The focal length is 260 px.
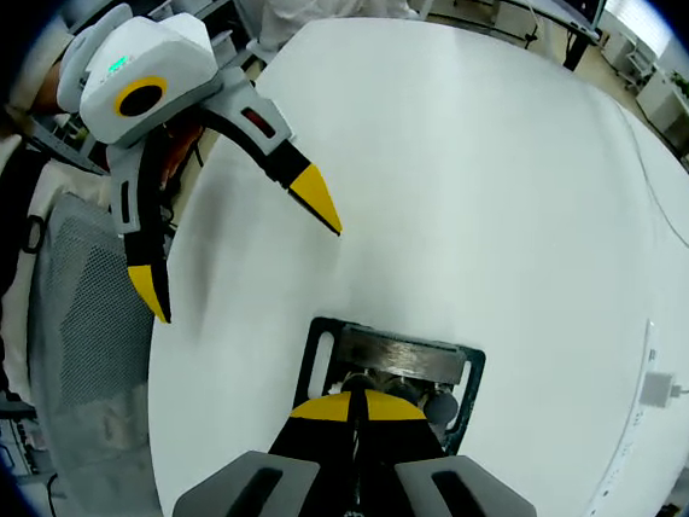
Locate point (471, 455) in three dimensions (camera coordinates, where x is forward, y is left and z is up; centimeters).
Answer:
(14.7, -10.6, -16.5)

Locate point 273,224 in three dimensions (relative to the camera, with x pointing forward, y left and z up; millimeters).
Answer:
(222, 64, 31)

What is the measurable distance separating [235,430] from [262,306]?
0.123 meters

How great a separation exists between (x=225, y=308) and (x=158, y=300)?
7.5 centimetres

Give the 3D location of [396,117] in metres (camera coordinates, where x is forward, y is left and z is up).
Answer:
(0.235, -0.053, 0.148)

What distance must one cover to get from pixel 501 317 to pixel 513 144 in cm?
18.2

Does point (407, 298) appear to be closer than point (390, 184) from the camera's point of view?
Yes

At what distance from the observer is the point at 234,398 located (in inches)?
7.42

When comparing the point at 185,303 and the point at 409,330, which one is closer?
the point at 409,330

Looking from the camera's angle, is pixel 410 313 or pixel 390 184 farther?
pixel 390 184

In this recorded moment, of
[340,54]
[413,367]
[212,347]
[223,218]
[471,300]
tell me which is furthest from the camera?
[340,54]

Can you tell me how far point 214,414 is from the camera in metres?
0.186

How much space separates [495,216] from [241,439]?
0.304m

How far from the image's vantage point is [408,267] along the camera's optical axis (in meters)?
0.195

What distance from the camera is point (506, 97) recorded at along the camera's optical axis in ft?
0.746

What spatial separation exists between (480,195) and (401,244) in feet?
0.293

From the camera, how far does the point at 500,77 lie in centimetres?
23.8

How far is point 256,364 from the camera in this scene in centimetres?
19.4

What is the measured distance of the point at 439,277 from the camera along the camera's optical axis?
0.190 m

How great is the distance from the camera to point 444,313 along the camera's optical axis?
18.3 centimetres

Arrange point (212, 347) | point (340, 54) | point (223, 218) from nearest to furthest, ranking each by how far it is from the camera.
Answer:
point (212, 347)
point (223, 218)
point (340, 54)

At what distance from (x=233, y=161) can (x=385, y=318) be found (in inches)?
8.96

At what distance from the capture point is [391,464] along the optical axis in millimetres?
52
